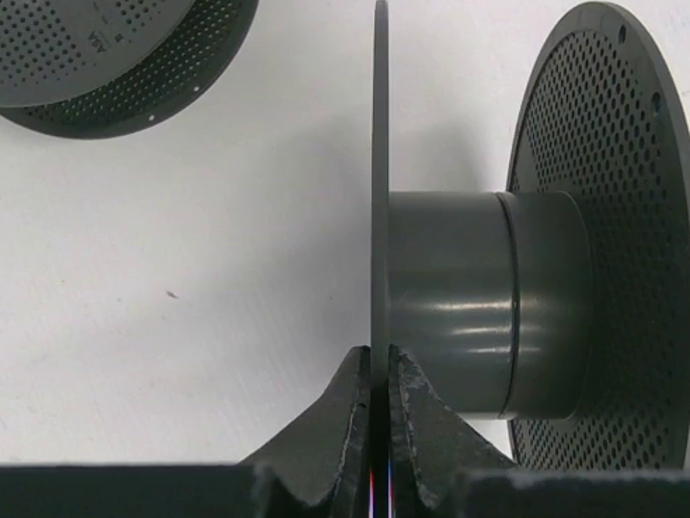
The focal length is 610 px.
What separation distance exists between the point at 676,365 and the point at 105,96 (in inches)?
12.81

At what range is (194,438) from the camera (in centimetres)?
34.0

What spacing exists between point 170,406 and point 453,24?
10.27 inches

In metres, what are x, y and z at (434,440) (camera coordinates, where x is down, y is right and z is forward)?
(0.026, 0.013, 0.085)

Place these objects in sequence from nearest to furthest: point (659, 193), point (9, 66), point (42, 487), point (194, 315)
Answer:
1. point (42, 487)
2. point (659, 193)
3. point (9, 66)
4. point (194, 315)

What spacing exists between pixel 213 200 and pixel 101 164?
0.222 ft

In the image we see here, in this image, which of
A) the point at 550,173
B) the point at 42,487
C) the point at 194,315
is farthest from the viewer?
the point at 194,315

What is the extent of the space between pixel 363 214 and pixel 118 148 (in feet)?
0.471

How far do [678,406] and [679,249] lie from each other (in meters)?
0.035

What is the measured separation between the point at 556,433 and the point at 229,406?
19.9cm

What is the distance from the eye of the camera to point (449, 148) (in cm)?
32.8

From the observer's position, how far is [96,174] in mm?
355

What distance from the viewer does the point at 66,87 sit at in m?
0.289

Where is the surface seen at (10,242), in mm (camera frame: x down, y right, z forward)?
(-9, -189, 360)

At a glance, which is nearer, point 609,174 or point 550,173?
point 609,174

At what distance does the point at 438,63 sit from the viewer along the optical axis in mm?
332

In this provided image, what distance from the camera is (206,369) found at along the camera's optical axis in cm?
34.1

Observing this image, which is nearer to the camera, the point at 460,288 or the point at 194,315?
the point at 460,288

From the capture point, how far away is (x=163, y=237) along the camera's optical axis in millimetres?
348

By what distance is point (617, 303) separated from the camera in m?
0.157

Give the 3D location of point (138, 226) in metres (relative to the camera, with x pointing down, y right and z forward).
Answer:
(-0.017, -0.114, 0.350)

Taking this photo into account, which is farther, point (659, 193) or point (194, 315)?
point (194, 315)

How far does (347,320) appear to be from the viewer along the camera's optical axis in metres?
0.331
